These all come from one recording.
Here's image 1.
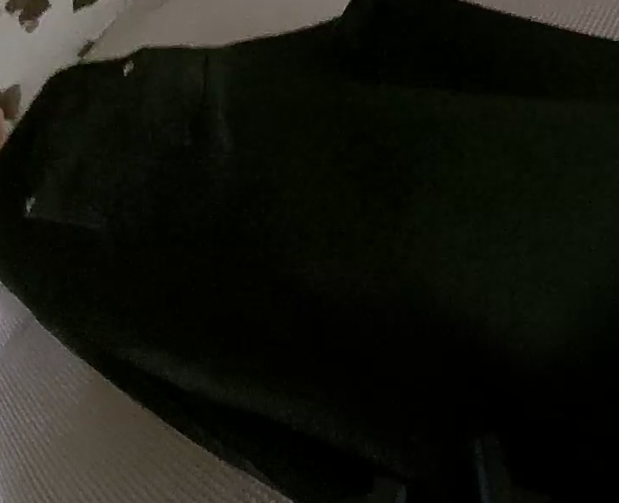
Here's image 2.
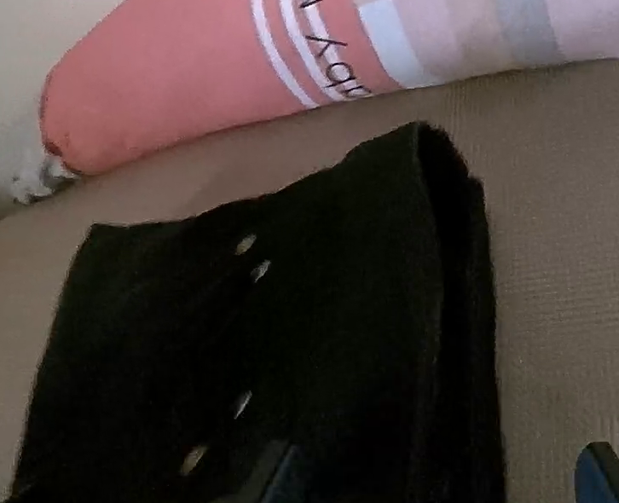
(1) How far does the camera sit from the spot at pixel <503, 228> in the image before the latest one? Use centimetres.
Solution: 15.1 cm
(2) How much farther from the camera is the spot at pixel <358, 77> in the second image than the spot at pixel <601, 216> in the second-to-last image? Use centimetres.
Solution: 21.4 cm
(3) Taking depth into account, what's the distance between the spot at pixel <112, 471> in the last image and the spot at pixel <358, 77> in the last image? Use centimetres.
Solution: 28.3 cm
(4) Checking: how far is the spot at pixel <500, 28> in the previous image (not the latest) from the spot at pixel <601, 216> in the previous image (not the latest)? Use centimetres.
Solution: 11.3 cm
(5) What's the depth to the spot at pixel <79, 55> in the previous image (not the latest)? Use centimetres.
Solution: 60.6 cm
